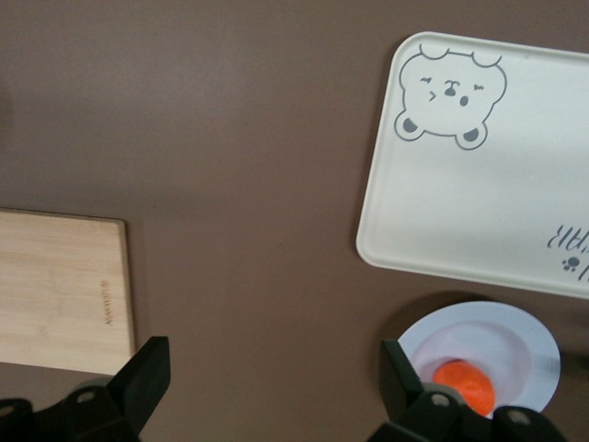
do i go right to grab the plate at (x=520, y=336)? Yes
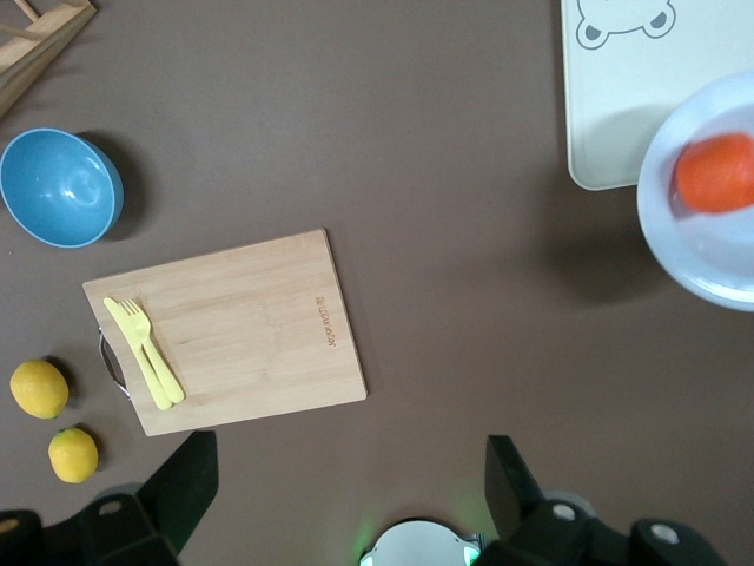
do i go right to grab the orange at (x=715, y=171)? Yes
